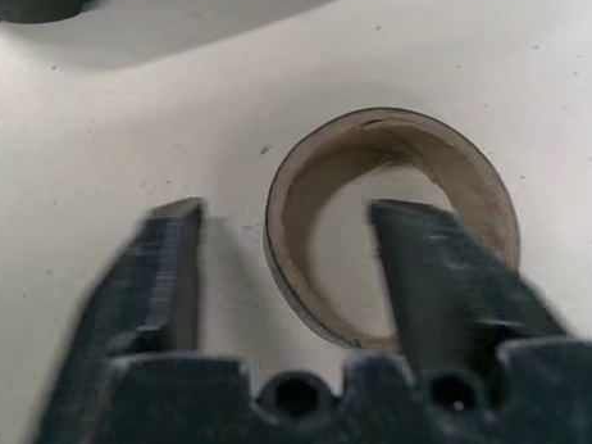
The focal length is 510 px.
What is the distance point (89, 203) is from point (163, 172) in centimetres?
1.8

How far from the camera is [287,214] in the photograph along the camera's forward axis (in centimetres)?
11.6

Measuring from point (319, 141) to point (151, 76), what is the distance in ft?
0.143

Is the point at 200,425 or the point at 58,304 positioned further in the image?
the point at 58,304

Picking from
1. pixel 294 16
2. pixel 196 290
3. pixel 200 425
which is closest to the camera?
pixel 200 425

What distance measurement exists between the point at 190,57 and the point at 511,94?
80mm

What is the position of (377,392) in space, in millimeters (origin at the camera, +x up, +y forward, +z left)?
(-19, 57, -9)

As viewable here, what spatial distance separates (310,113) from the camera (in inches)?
4.79

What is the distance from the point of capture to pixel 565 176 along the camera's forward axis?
4.99 inches

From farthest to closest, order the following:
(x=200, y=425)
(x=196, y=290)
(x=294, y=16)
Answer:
(x=294, y=16), (x=196, y=290), (x=200, y=425)

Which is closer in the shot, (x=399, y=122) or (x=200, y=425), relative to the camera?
(x=200, y=425)

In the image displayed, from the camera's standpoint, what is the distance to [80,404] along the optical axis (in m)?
0.062

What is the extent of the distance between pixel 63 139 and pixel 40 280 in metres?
0.032

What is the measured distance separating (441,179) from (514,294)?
53mm

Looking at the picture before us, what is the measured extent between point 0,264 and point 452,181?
104 mm

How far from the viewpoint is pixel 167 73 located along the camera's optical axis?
0.119 metres

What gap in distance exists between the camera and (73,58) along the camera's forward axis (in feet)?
0.383

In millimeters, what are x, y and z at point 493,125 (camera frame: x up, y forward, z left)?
(24, 127, -48)

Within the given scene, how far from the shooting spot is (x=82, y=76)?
4.57 inches

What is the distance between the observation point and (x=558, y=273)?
120mm

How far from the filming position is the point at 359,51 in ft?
0.418

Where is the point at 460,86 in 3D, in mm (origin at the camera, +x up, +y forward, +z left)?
(34, 129, -41)
